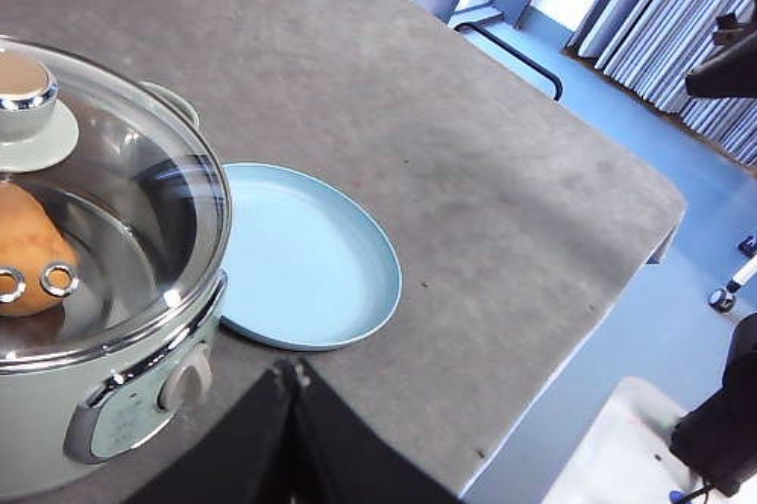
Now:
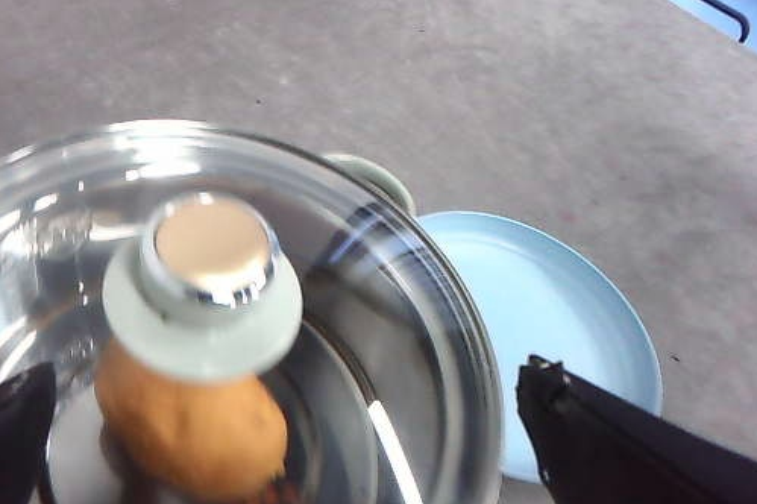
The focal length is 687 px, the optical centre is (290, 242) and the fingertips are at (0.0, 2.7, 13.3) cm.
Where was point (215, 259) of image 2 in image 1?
[7, 88]
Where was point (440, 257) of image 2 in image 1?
[207, 145]
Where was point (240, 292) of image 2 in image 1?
[20, 102]
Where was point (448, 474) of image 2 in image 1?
[185, 273]
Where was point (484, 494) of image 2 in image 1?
[207, 280]
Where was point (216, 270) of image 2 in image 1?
[5, 92]
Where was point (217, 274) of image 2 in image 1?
[6, 93]
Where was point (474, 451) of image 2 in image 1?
[209, 262]
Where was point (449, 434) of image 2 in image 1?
[193, 252]
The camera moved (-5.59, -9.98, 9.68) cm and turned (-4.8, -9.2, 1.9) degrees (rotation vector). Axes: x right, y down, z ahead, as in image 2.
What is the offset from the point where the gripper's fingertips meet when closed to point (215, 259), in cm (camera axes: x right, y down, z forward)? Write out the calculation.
In image 1: (7, 88)
Lens distortion: small
With the camera's turn undone = (7, 88) rotated by (4.8, 9.2, -1.9) degrees = (119, 43)
Shift in y = 43 - 259 = -216 px
Pixels from centre = 43 - 242 = -199 px
Depth = (focal length * move down - pixels from centre * move ahead) / shift = (687 * (-9.98) - (-199) * 9.68) / (-216) = (-6856.26 - (-1926.32)) / (-216) = -4929.94 / (-216) = 22.8 cm
Right of the camera = (x - centre x) * depth / focal length = (215 - 290) * 22.8 / 687 = -2.5 cm
Down from the camera = (y - centre y) * depth / focal length = (259 - 242) * 22.8 / 687 = 0.6 cm
Offset = (right, down, depth) - fingertips = (-2.5, 0.6, 22.8) - (0.0, 2.7, 13.3) = (-2.5, -2.1, 9.5) cm
Would closing now pinch that exact spot? no
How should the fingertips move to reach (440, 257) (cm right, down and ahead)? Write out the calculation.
In image 1: (207, 145)
Lens distortion: small
With the camera's turn undone = (207, 145) rotated by (4.8, 9.2, -1.9) degrees = (313, 87)
Shift in y = 87 - 257 = -170 px
Pixels from centre = 87 - 242 = -155 px
Depth = (focal length * move down - pixels from centre * move ahead) / shift = (687 * (-9.98) - (-155) * 9.68) / (-170) = (-6856.26 - (-1500.4)) / (-170) = -5355.86 / (-170) = 31.5 cm
Right of the camera = (x - centre x) * depth / focal length = (440 - 290) * 31.5 / 687 = 6.9 cm
Down from the camera = (y - centre y) * depth / focal length = (257 - 242) * 31.5 / 687 = 0.7 cm
Offset = (right, down, depth) - fingertips = (6.9, 0.7, 31.5) - (0.0, 2.7, 13.3) = (6.9, -2.0, 18.2) cm
Would closing now pinch that exact spot? no
